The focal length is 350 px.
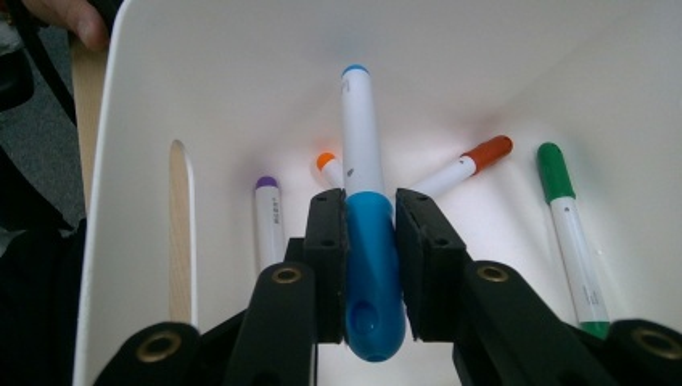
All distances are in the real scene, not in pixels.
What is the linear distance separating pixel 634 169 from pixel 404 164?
0.138 meters

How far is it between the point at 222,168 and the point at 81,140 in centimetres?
14.2

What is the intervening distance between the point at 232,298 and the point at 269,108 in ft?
0.343

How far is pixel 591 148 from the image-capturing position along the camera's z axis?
0.760 feet

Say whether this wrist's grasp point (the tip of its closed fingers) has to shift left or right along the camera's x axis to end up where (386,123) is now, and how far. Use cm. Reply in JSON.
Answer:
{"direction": "right", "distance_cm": 2.2}

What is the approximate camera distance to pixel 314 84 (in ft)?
0.615

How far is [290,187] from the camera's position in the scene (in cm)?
24.0

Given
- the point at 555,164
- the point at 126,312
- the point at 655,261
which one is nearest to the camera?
the point at 126,312

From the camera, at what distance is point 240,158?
0.216 m

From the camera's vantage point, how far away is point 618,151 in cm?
21.5

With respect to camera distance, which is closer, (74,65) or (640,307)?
(640,307)

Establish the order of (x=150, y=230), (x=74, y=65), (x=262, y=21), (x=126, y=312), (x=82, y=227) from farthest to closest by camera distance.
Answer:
(x=82, y=227)
(x=74, y=65)
(x=262, y=21)
(x=150, y=230)
(x=126, y=312)

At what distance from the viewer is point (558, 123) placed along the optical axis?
0.798 ft

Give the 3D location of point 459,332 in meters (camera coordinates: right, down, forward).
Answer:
(0.025, 0.030, 0.074)

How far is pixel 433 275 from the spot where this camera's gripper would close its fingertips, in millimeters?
42

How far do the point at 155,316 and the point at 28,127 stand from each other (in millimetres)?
1185

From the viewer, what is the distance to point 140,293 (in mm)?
93

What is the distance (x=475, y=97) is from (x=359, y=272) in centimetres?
18.0

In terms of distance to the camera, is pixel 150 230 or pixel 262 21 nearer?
pixel 150 230

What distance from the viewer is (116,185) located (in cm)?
9.2

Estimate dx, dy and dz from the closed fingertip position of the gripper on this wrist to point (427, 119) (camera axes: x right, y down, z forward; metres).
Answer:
(0.050, -0.056, 0.125)

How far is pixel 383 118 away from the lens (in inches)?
8.91

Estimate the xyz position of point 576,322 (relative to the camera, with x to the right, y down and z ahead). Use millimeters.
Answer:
(147, 81, 217)

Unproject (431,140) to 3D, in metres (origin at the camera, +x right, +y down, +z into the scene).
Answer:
(0.066, -0.038, 0.254)

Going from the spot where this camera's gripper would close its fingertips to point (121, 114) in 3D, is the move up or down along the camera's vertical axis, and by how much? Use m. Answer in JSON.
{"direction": "up", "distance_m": 0.029}

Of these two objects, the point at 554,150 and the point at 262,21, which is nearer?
the point at 262,21
